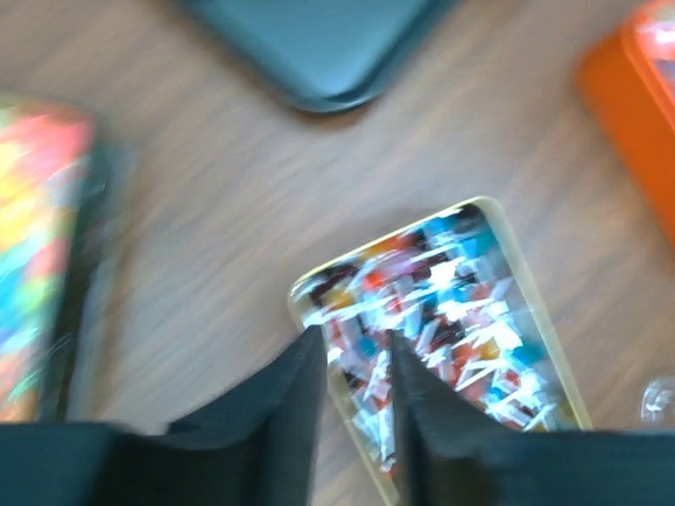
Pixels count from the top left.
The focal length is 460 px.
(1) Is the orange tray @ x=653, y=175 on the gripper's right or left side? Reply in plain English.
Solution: The lateral correction needed for the orange tray @ x=653, y=175 is to the right.
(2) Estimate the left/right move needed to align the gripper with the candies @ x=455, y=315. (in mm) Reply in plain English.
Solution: Laterally, the candies @ x=455, y=315 lies away from the gripper tips by 54 millimeters to the right.
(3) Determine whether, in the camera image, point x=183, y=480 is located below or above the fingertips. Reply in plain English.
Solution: Point x=183, y=480 appears below the fingertips in the camera image.
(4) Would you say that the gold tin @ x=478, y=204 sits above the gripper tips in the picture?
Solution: Yes.
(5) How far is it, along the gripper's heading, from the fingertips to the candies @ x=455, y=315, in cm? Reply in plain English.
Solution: The forward offset of the candies @ x=455, y=315 from the gripper's fingertips along the tool axis is 7.7 centimeters.
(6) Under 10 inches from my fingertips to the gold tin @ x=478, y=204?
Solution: yes
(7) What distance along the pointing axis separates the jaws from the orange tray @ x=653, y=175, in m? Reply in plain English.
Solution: Ignoring sideways offset, the orange tray @ x=653, y=175 is ahead of the fingertips along the gripper's axis by 0.162 meters.
